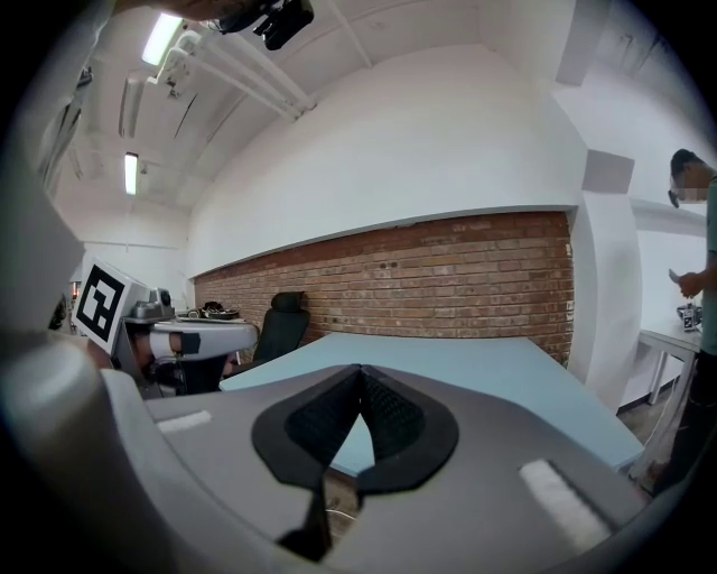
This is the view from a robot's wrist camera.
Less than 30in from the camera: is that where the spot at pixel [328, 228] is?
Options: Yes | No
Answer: No
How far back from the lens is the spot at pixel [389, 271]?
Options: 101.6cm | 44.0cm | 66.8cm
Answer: 101.6cm
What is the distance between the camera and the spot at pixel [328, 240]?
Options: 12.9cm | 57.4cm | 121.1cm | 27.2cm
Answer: 121.1cm
